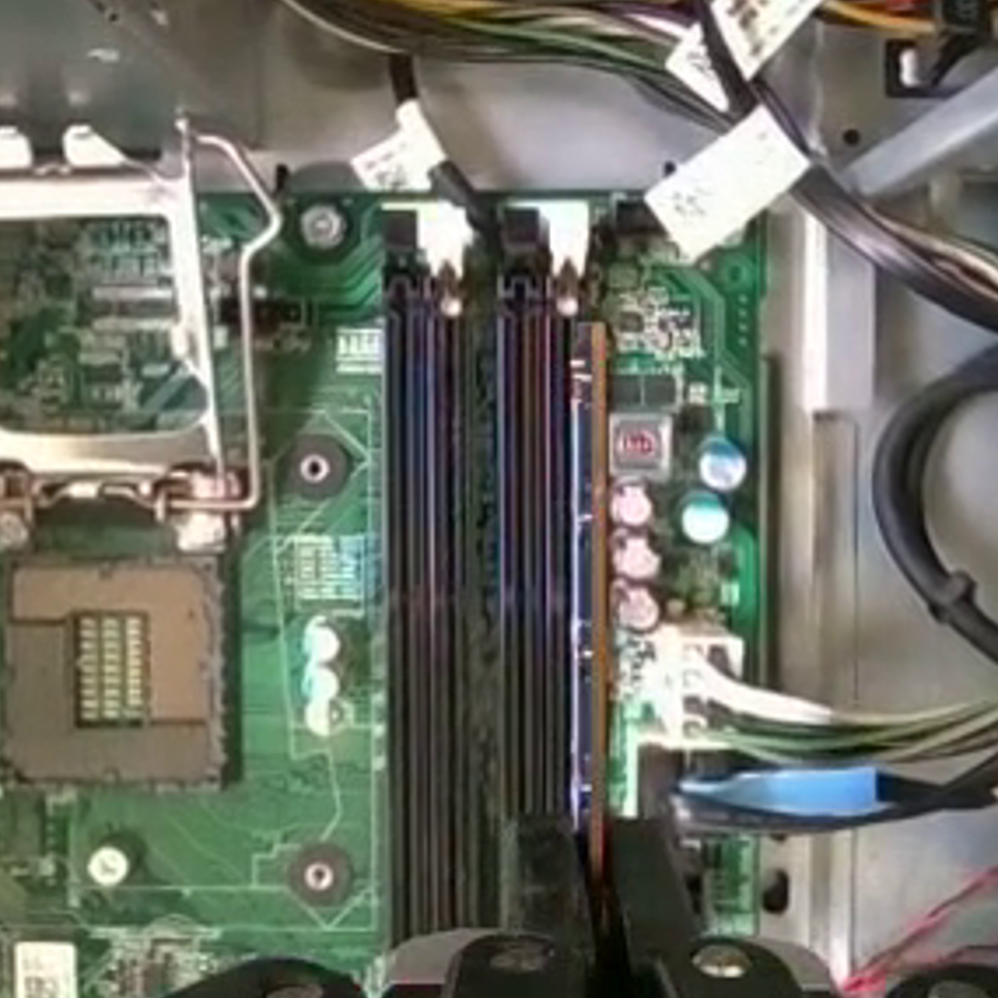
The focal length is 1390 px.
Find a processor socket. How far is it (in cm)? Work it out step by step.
Position in the image: (106, 667)
Edges: (5, 672), (222, 672)
Apparent size = 222 − 5 = 217 px
Actual size ≈ 4.0 cm
Distance = focal length × actual size / apparent size = 1390 × 4.0 / 217 = 25.6 cm
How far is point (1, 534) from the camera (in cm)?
25.1
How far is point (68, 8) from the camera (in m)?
0.161
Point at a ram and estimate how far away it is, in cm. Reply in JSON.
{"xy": [586, 597], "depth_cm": 24.4}
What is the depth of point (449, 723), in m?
0.248
